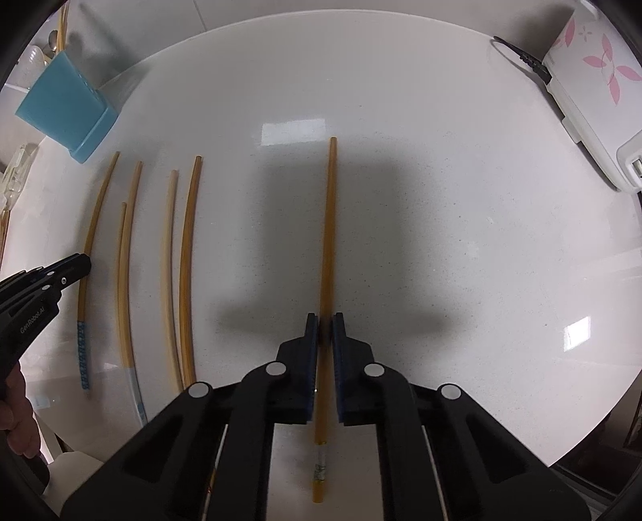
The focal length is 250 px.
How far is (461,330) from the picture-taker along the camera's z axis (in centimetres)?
12.7

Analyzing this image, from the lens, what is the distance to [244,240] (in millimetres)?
139

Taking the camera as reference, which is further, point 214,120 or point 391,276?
point 214,120

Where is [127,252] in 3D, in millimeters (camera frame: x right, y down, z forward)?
(-149, -6, 140)

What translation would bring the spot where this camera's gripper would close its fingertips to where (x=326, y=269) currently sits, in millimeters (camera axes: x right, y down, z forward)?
(-1, -31, 6)

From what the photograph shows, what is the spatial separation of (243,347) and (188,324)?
39 millimetres

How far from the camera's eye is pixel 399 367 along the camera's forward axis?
0.124m

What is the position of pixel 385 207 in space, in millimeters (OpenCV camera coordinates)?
(35, -31, 141)

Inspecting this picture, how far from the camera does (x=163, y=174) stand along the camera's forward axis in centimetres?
15.1

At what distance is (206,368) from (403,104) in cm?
23.0

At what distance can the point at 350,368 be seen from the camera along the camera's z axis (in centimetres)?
8.3

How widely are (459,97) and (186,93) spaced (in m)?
0.253

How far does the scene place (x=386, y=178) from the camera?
0.145 m

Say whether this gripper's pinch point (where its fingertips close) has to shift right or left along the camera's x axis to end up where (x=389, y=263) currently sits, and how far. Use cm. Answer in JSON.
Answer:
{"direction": "right", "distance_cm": 3.4}

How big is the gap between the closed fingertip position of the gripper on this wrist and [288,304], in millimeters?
26

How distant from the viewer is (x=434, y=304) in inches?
5.12

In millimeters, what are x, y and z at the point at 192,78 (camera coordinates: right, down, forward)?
(-138, -187, 174)

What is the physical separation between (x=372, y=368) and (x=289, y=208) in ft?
0.328

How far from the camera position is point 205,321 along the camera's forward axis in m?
0.131

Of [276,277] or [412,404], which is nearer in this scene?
[412,404]

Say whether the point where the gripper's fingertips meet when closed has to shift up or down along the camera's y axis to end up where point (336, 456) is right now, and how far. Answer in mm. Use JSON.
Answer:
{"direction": "down", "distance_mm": 81}

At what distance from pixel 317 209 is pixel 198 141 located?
0.368 feet

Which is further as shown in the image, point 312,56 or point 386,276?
point 312,56

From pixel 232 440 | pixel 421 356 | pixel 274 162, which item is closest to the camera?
pixel 232 440

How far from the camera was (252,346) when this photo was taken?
12.8 cm

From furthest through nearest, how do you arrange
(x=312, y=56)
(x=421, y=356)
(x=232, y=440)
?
(x=312, y=56) → (x=421, y=356) → (x=232, y=440)

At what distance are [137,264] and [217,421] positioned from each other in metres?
0.135
